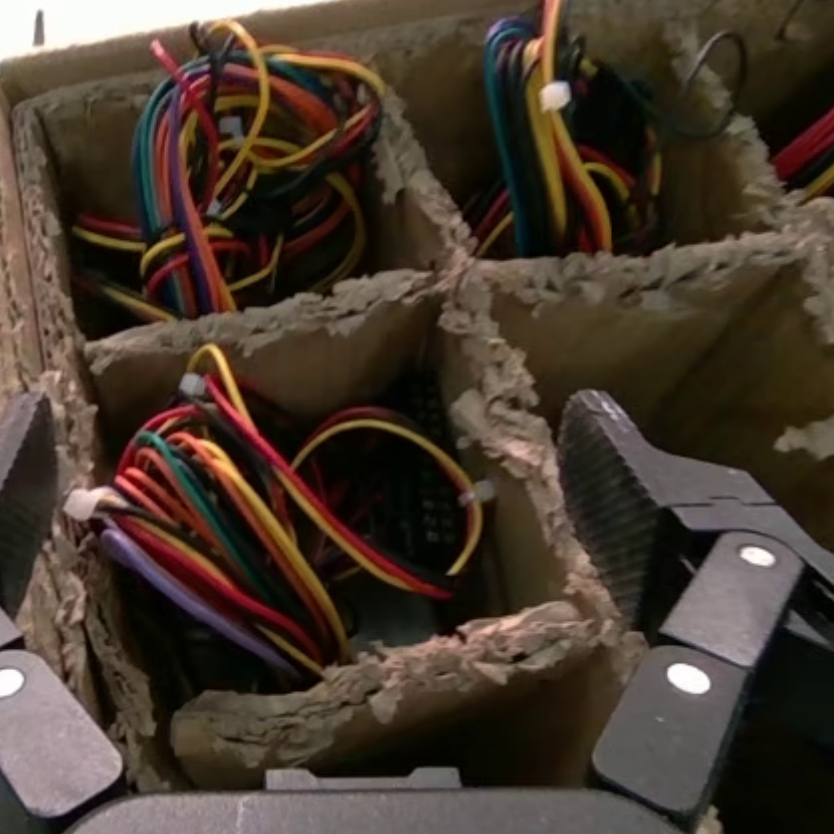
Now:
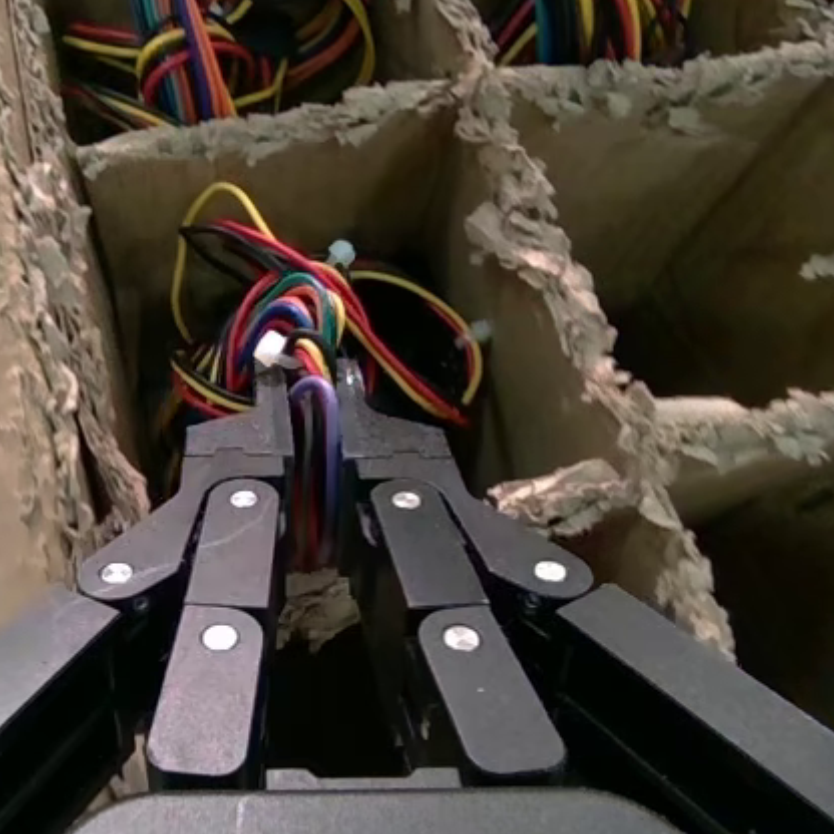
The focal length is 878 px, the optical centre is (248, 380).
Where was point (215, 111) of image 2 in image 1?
[214, 305]
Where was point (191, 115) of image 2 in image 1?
[191, 308]
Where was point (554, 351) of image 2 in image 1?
[538, 536]
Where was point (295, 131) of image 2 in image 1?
[288, 322]
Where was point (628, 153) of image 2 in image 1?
[606, 328]
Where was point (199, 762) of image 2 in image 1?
on the gripper
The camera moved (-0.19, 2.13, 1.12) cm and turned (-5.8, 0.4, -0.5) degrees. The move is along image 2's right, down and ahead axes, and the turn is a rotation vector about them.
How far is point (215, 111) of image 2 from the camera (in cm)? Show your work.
In image 1: (214, 305)
Lens distortion: small
Corrected for the turn = (214, 305) rotated by (5.8, -0.4, 0.5) degrees = (208, 214)
Shift in y = 214 − 111 = 103 px
Pixels from centre = 214 − 380 = -166 px
Depth = (focal length × move down − pixels from centre × move ahead) ÷ shift = (878 × 2.13 − (-166) × 1.12) ÷ 103 = (1870.14 − (-185.92)) ÷ 103 = 2056.06 ÷ 103 = 20.0 cm
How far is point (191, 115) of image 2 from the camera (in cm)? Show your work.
In image 1: (191, 308)
Lens distortion: small
Corrected for the turn = (191, 308) rotated by (5.8, -0.4, 0.5) degrees = (185, 217)
Shift in y = 217 − 115 = 102 px
Pixels from centre = 217 − 380 = -163 px
Depth = (focal length × move down − pixels from centre × move ahead) ÷ shift = (878 × 2.13 − (-163) × 1.12) ÷ 102 = (1870.14 − (-182.56)) ÷ 102 = 2052.7 ÷ 102 = 20.1 cm
